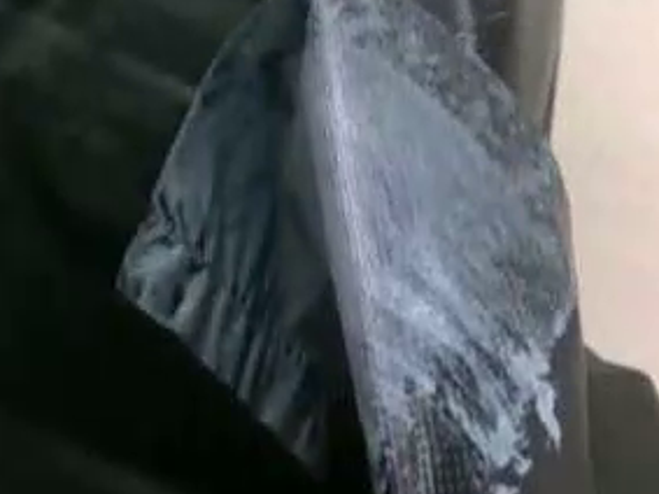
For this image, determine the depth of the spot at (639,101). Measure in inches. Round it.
9 in or so.
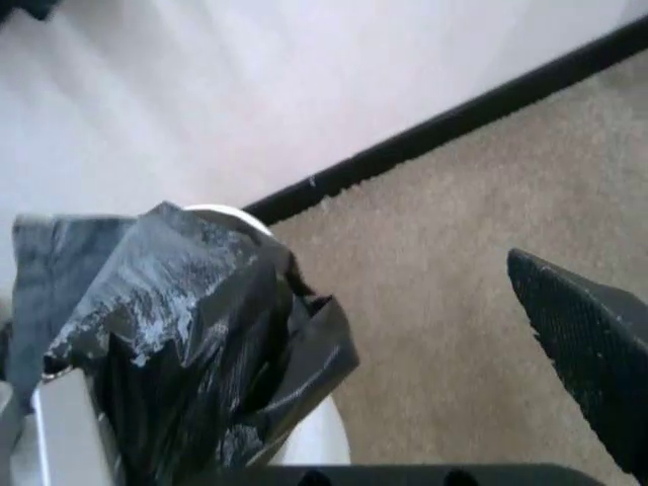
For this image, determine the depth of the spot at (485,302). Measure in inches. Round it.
18 in or so.
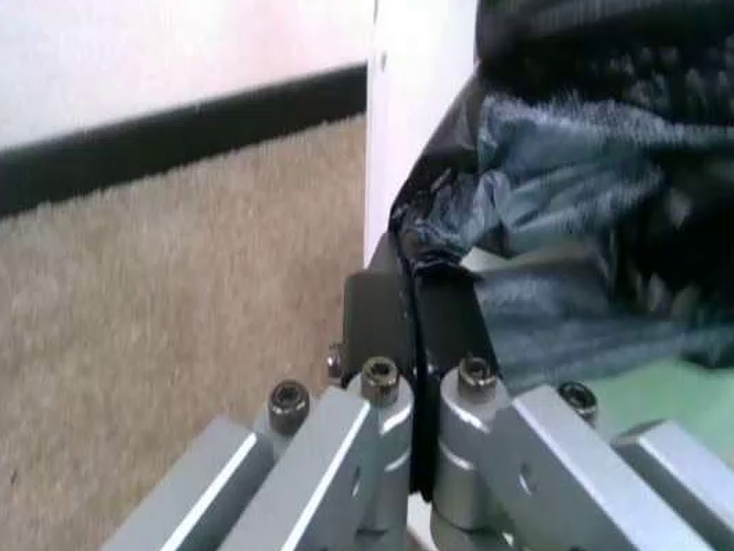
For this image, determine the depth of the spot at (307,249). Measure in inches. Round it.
17 in or so.
